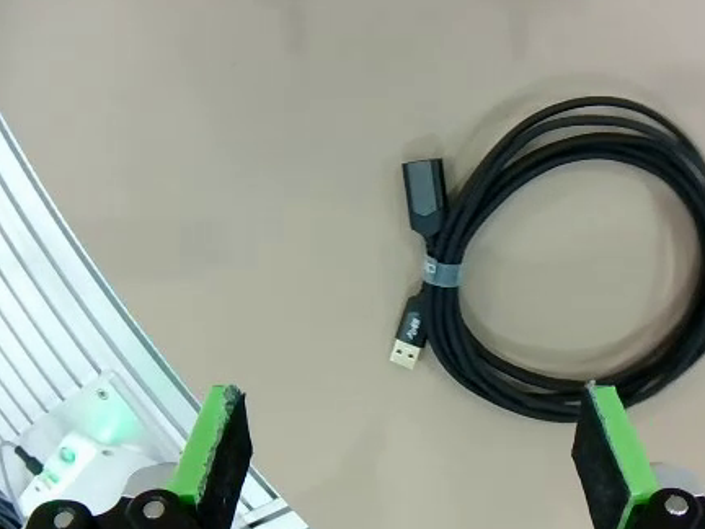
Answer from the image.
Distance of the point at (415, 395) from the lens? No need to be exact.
The distance from the camera to the point at (415, 395) is 293 mm.

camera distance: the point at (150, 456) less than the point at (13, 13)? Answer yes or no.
No.

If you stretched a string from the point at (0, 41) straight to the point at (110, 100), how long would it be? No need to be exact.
Between the point at (0, 41) and the point at (110, 100), the distance is 82 mm.

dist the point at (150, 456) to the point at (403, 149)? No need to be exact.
distance from the point at (150, 456) to the point at (403, 149) is roughly 375 mm

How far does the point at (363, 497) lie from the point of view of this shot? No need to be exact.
From the viewpoint of this photo, the point at (363, 497) is 315 mm away.

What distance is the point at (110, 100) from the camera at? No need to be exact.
The depth of the point at (110, 100) is 270 mm.

